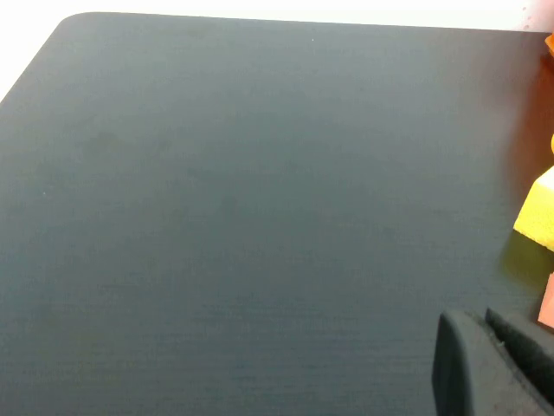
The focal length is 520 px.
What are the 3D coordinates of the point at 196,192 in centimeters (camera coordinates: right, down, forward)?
(-4.8, -1.0, 30.5)

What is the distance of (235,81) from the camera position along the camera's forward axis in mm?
416

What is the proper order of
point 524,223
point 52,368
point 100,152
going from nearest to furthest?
point 52,368 < point 524,223 < point 100,152

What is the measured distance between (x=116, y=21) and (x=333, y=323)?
0.397 m

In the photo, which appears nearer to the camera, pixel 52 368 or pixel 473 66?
pixel 52 368

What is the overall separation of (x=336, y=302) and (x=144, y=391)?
0.094 metres

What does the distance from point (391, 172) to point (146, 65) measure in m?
0.229

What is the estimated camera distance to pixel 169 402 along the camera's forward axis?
0.205m

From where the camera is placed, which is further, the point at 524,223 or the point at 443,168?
the point at 443,168

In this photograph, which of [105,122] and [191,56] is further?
[191,56]

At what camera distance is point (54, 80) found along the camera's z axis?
40.6 cm

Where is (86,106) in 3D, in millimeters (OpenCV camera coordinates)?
(-138, -75, 377)

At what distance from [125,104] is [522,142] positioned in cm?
28.2

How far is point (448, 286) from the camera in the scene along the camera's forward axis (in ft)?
0.840

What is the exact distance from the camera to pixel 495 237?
0.932 feet

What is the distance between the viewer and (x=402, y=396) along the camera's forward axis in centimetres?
21.0

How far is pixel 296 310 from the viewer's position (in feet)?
0.791

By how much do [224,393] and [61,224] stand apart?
136 millimetres

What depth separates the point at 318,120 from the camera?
0.373 metres

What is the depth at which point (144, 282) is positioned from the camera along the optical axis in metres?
0.251

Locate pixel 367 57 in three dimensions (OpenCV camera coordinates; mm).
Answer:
(79, -134, 459)

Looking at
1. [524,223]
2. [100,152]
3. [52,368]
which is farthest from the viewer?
[100,152]

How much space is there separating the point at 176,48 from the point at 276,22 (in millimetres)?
115
